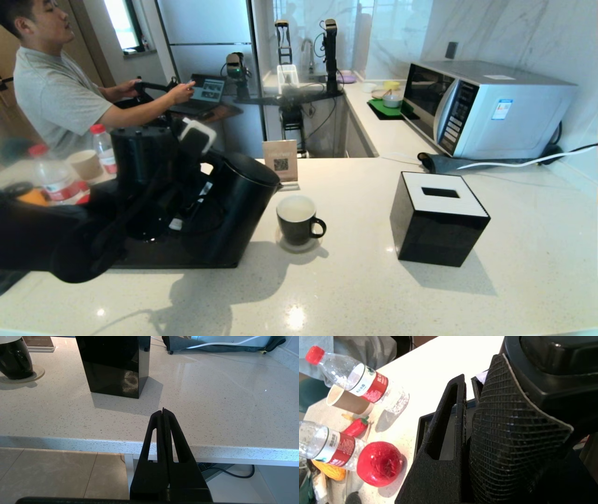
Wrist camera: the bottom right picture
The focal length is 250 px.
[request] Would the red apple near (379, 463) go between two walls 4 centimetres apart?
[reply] no
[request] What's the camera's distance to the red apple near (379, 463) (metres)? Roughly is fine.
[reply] roughly 0.42 metres
